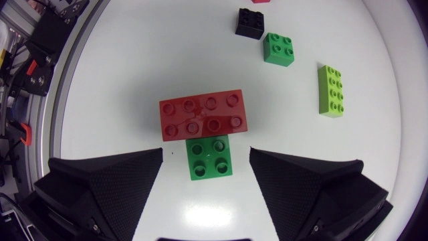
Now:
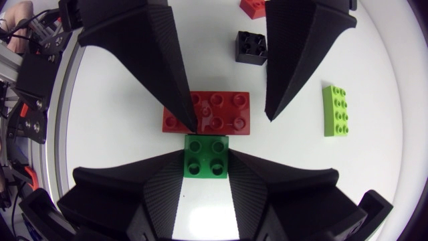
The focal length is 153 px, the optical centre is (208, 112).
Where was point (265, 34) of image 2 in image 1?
[263, 14]
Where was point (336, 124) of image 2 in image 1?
[330, 101]
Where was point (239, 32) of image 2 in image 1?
[240, 9]
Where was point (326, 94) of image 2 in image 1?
[321, 73]
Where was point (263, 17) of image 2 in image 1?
[266, 3]
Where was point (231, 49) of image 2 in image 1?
[232, 24]
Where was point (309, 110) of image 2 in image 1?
[304, 85]
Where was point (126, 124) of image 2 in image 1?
[128, 80]
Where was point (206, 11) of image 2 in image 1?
out of view
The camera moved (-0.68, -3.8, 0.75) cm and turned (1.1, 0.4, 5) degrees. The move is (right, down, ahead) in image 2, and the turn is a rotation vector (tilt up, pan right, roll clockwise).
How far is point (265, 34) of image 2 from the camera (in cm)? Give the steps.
Match in image 1: (263, 14)
Lens distortion: too large to triangulate
Estimated depth ~ 16.9 cm
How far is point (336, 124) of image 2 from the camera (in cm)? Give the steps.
Match in image 1: (330, 101)
Lens distortion: too large to triangulate
Estimated depth ~ 13.3 cm
